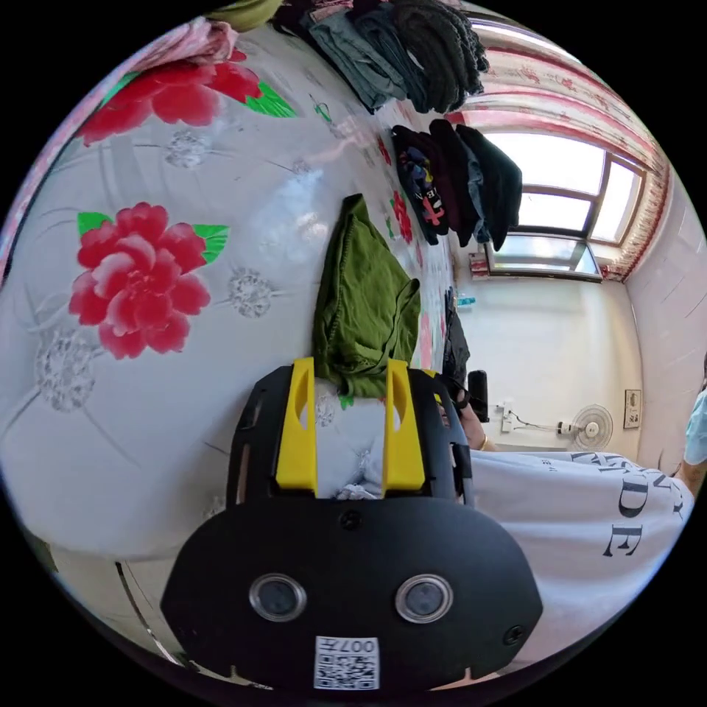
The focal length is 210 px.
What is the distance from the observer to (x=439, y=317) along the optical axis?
105.1 cm

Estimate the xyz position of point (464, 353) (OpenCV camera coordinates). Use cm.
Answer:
(81.7, -4.0, 142.8)

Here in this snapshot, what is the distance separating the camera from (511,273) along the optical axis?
184.2 centimetres

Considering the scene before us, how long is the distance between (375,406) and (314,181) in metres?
0.322

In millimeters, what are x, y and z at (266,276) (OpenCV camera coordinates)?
(-70, -65, 148)

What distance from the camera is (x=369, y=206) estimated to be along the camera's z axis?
30.5 cm

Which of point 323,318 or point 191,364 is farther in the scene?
point 323,318

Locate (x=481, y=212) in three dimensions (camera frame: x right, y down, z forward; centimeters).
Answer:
(39.9, -46.4, 48.6)

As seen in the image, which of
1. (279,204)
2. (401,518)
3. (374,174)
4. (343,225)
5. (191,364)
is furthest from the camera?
(374,174)

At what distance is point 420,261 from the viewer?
63.5 cm

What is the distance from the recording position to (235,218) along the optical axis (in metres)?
0.116

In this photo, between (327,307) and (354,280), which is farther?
(354,280)

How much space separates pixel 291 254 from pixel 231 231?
6.1 centimetres

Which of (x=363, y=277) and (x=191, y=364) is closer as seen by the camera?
(x=191, y=364)

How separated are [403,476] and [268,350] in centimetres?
13.2

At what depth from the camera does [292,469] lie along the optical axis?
0.065 m

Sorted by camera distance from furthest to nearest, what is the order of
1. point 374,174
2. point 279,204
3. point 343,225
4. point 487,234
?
1. point 487,234
2. point 374,174
3. point 343,225
4. point 279,204

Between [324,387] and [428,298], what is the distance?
2.222 ft

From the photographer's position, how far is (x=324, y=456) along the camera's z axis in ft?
0.689

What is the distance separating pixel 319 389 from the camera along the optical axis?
20.6cm

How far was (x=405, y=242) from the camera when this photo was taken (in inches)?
19.29

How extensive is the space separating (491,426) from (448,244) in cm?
213.9

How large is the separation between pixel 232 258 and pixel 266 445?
12.6 centimetres
